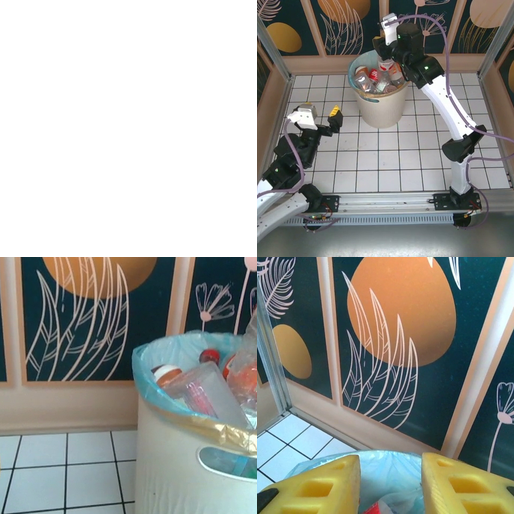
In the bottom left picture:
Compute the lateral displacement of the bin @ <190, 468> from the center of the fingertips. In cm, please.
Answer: Right by 4.9 cm
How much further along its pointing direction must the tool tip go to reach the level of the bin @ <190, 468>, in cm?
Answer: 14.3 cm
